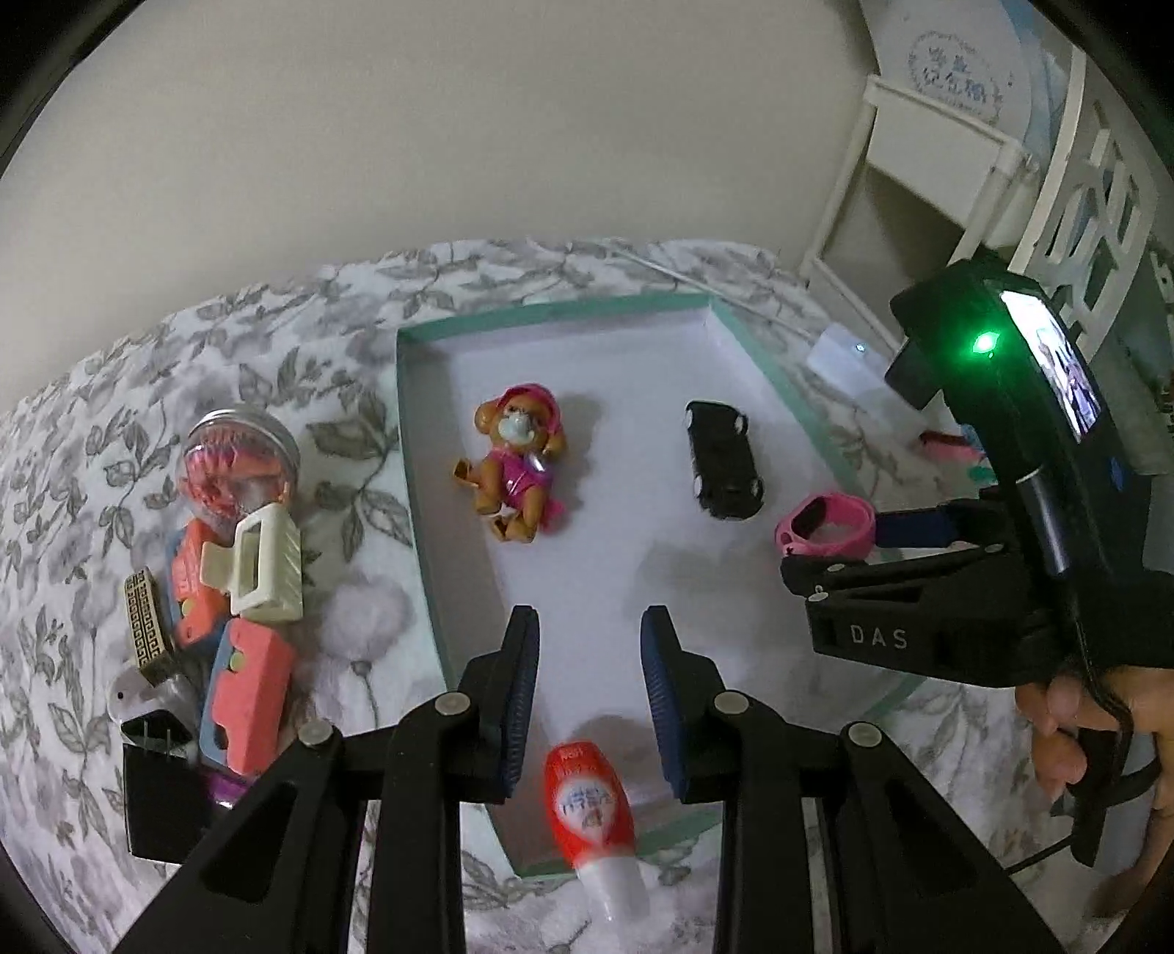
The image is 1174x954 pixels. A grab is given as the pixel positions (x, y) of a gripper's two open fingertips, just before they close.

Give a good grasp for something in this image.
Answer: [[459, 486], [585, 476]]

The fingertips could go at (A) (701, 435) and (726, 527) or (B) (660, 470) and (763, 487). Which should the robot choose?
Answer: B

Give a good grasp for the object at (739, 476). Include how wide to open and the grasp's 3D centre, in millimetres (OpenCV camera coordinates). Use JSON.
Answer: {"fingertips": [[666, 420], [765, 528]], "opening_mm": 85, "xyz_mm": [72, -18, 244]}

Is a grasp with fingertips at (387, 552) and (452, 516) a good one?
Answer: Yes

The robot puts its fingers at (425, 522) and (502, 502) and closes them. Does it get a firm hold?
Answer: No

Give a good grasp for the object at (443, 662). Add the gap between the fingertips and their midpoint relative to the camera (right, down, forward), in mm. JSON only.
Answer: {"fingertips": [[400, 576], [451, 564]], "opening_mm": 25, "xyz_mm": [-74, 30, 199]}

